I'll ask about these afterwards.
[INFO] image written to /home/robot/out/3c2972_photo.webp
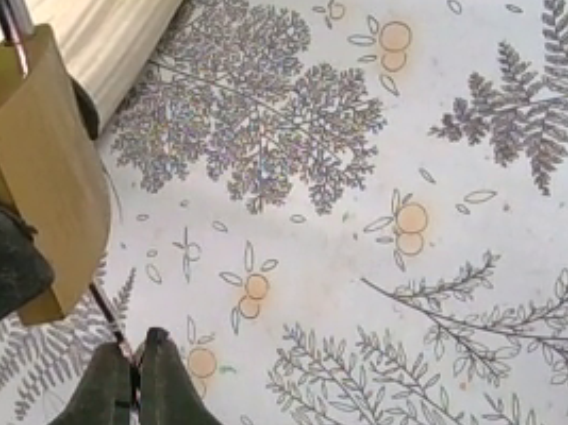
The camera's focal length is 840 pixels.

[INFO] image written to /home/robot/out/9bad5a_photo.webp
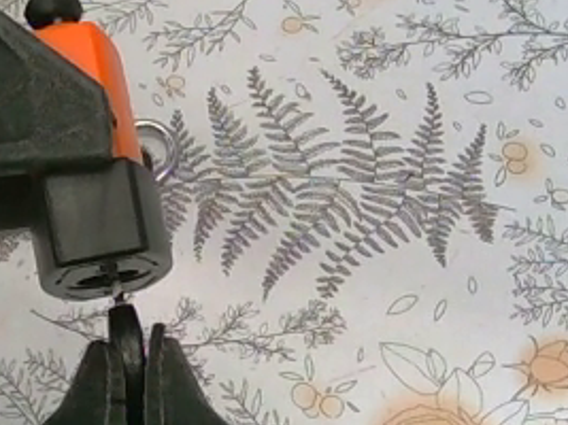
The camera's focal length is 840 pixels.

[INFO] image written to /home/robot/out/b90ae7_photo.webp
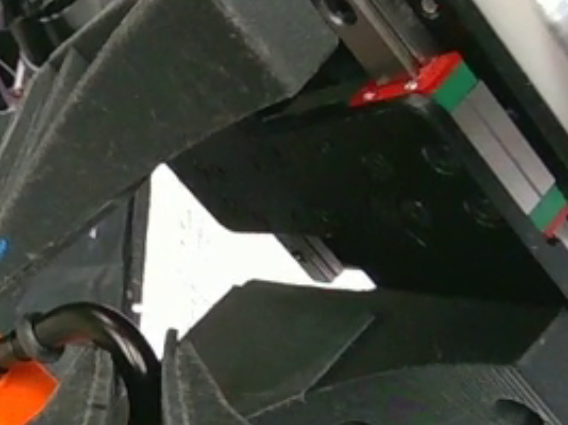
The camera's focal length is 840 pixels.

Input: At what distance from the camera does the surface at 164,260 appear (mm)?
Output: 457
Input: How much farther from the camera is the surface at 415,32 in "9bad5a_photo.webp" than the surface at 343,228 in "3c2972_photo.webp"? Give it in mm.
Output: 80
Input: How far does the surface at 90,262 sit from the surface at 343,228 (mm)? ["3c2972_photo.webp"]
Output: 168
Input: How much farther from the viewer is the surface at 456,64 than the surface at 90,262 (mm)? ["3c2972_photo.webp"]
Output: 148
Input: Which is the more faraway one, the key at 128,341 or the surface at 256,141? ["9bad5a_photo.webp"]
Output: surface at 256,141
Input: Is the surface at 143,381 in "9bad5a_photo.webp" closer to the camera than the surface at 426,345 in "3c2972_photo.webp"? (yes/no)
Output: Yes.
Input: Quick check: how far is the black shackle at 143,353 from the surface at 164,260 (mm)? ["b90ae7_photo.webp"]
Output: 313
